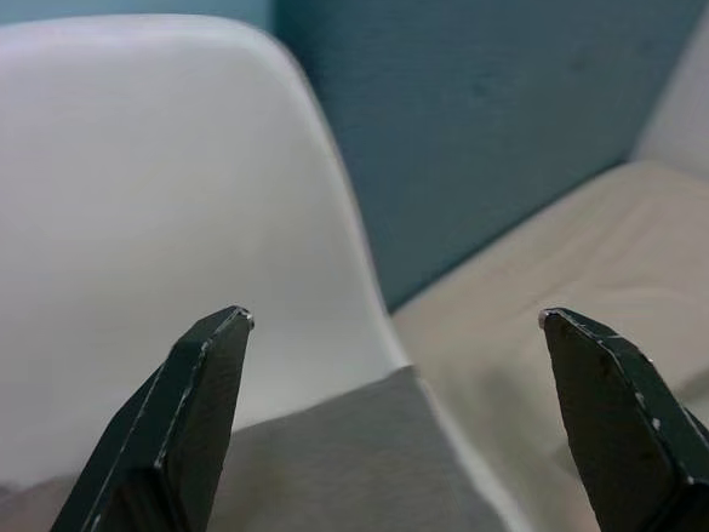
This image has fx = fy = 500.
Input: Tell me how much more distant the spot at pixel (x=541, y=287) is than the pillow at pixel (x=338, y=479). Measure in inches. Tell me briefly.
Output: Estimated 13.1 inches.
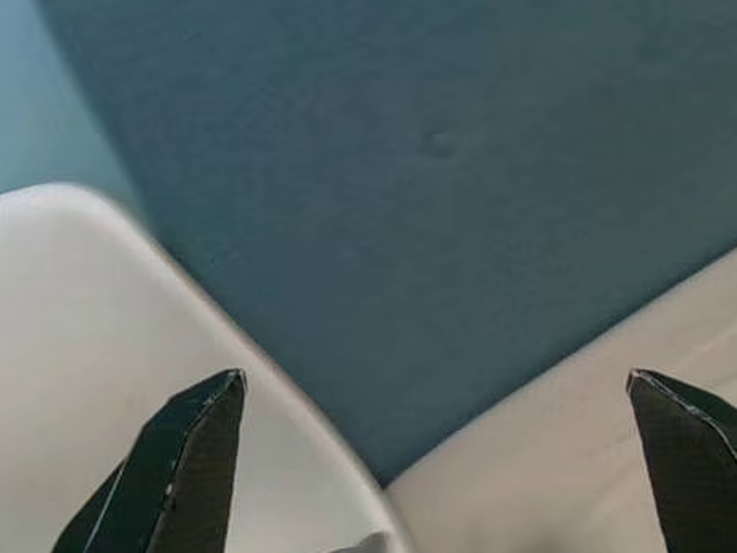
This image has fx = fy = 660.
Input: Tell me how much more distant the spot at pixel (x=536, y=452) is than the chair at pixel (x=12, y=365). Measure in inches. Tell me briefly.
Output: Estimated 4.7 inches.
